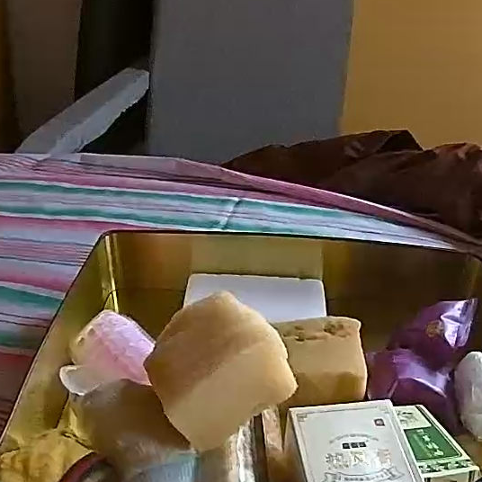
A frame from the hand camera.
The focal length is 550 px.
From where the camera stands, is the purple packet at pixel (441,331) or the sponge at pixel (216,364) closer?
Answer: the sponge
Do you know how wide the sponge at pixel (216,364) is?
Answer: I'd estimate 55 mm.
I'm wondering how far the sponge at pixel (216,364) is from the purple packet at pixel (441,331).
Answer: roughly 168 mm
